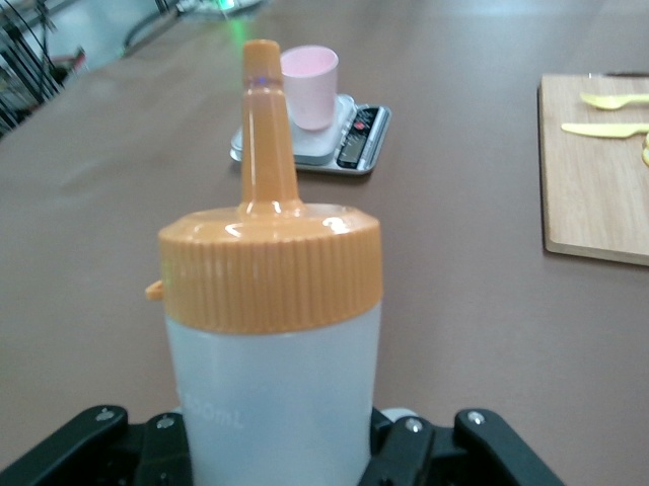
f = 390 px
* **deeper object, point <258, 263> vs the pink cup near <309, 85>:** the pink cup near <309, 85>
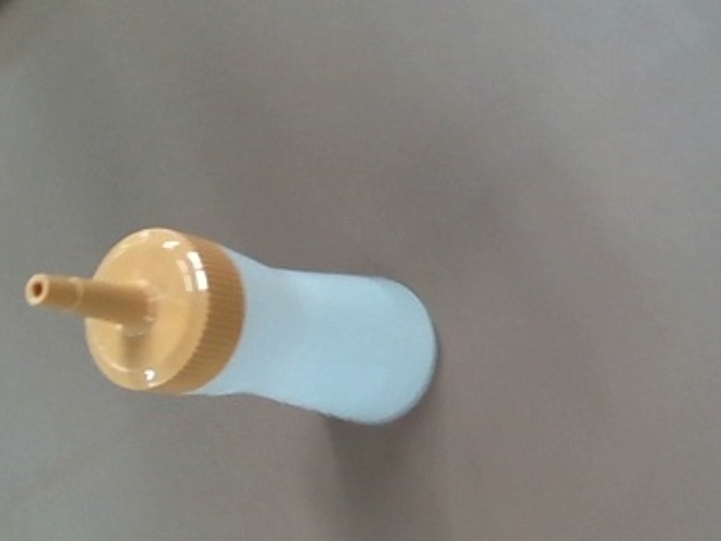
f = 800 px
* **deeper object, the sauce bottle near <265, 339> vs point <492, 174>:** point <492, 174>
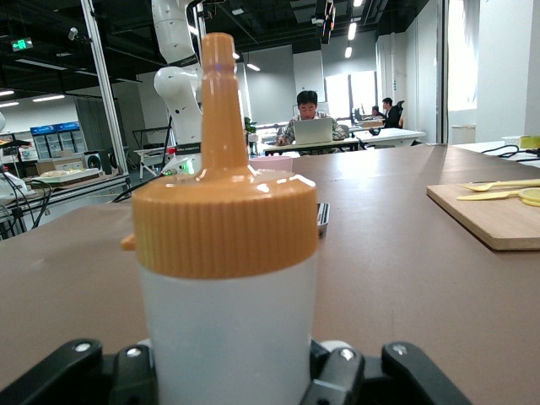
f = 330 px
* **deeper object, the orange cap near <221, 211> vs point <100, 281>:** point <100, 281>
